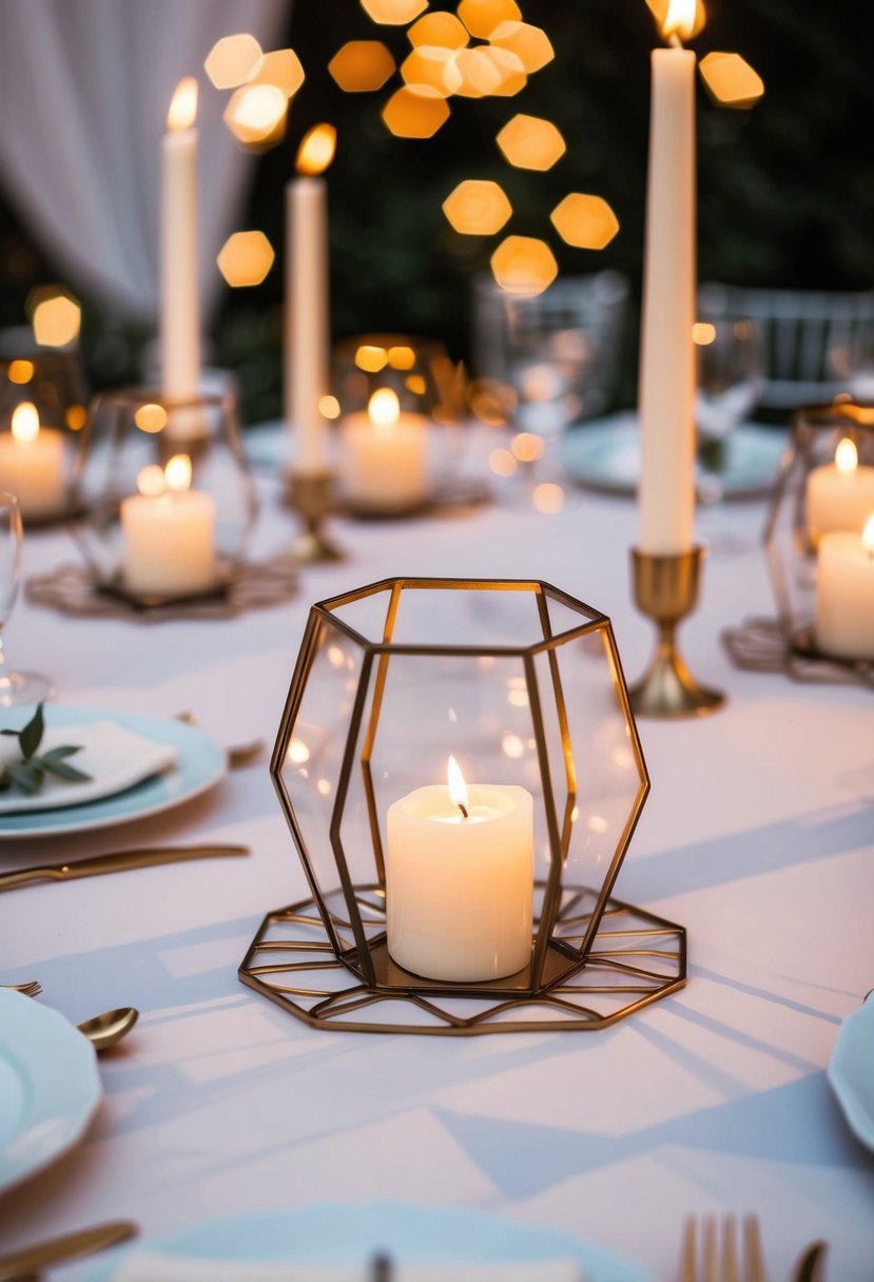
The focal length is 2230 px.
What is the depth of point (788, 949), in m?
0.905
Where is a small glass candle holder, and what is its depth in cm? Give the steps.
Pixel: (161, 494)
Edges: (154, 392), (170, 600)
Size in pixels = √((170 − 154)² + (600 − 392)²) = 209 px
Physical size ≈ 12.0 cm
Distance from the camera = focal length × physical size ÷ size in pixels = 2230 × 12.0 ÷ 209 = 128.0 cm
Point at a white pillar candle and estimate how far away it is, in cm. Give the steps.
Pixel: (669, 308)
Edges: (665, 554), (693, 0)
Size in pixels = √((693 − 665)² + (554 − 0)²) = 555 px
Physical size ≈ 27.3 cm
Distance from the camera = focal length × physical size ÷ size in pixels = 2230 × 27.3 ÷ 555 = 109.7 cm
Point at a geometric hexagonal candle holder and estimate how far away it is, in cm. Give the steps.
Pixel: (468, 836)
Edges: (445, 582), (476, 1028)
Size in pixels = √((476 − 445)² + (1028 − 582)²) = 447 px
Physical size ≈ 17.6 cm
Distance from the camera = focal length × physical size ÷ size in pixels = 2230 × 17.6 ÷ 447 = 87.8 cm
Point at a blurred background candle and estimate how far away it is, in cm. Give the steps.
Pixel: (308, 298)
Edges: (305, 470), (310, 130)
Size in pixels = √((310 − 305)² + (470 − 130)²) = 340 px
Physical size ≈ 21.3 cm
Distance from the camera = focal length × physical size ÷ size in pixels = 2230 × 21.3 ÷ 340 = 139.7 cm
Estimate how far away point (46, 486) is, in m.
1.460
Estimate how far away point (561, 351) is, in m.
1.609
